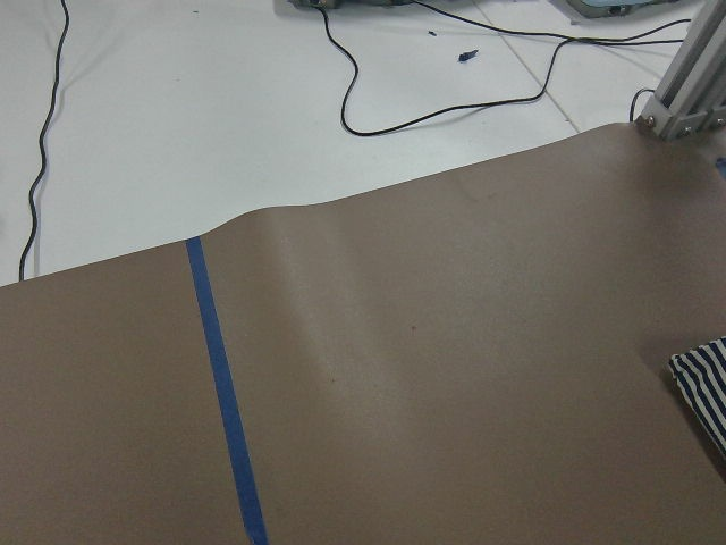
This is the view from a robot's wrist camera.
**Question:** How much more remote from the camera is pixel [45, 374] than pixel [261, 513]? [centimetres] Just the number.
**Answer:** 4.3

**Question:** Check whether the distance from the camera to pixel [494, 39] exceeds 100 cm.
**Answer:** nope

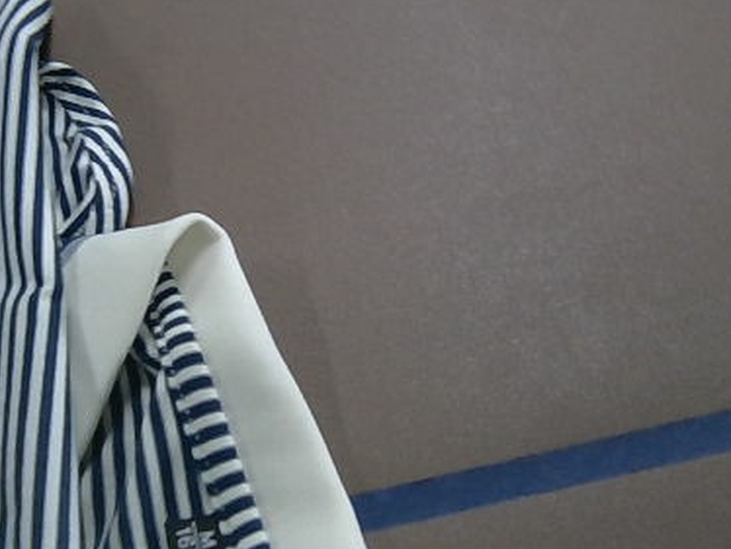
**Question:** Check whether the distance from the camera to pixel [425, 16] exceeds 20 cm.
**Answer:** yep

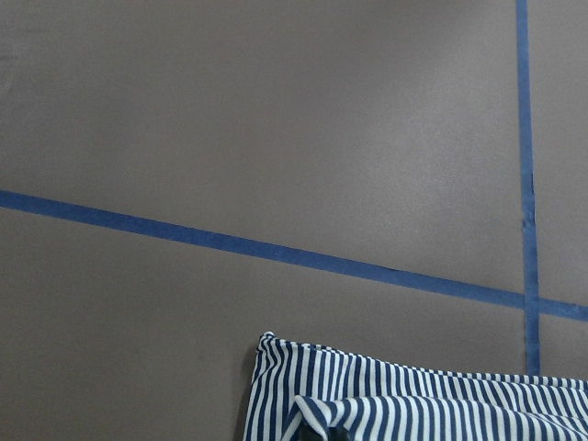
**Question:** Check whether the distance from the camera to pixel [90, 354] exceeds 9 cm.
**Answer:** yep

